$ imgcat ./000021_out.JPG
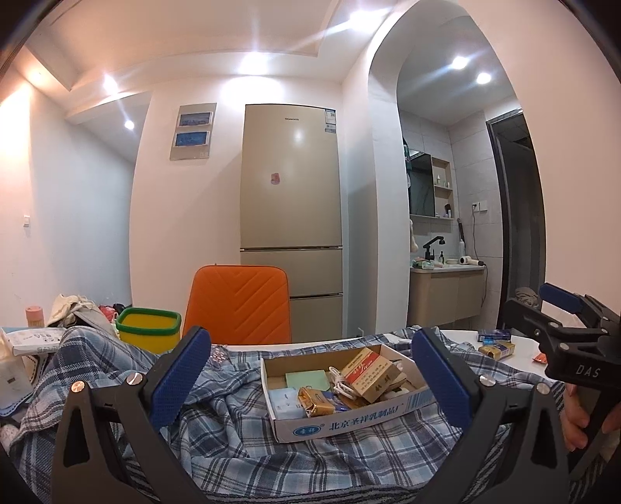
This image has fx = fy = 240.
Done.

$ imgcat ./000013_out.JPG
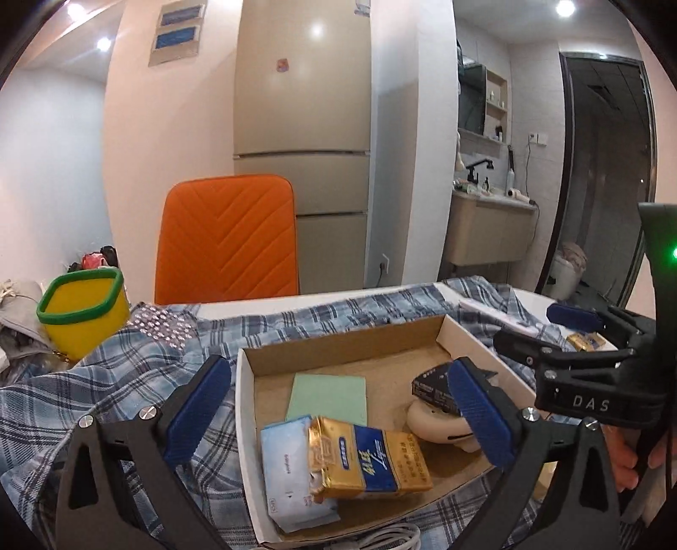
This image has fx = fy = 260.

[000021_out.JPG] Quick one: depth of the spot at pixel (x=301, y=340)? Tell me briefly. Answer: Maybe 1.21 m.
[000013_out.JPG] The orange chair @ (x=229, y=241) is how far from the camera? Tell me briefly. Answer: Somewhere near 0.53 m.
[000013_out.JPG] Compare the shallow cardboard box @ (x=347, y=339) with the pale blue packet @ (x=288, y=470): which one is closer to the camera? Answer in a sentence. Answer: I'd say the pale blue packet.
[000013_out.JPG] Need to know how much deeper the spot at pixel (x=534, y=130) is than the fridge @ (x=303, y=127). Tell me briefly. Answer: by 0.48 m
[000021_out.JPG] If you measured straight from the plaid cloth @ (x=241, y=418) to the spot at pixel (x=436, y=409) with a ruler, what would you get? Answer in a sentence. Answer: The distance is about 0.27 m.
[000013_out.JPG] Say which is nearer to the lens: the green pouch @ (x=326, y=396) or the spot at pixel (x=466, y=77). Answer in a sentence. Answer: The green pouch @ (x=326, y=396) sits closer.
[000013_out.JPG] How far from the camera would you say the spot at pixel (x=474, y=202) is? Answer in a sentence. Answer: The spot at pixel (x=474, y=202) sits about 1.20 m away.
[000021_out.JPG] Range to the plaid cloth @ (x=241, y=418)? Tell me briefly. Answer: About 0.24 m from the camera.
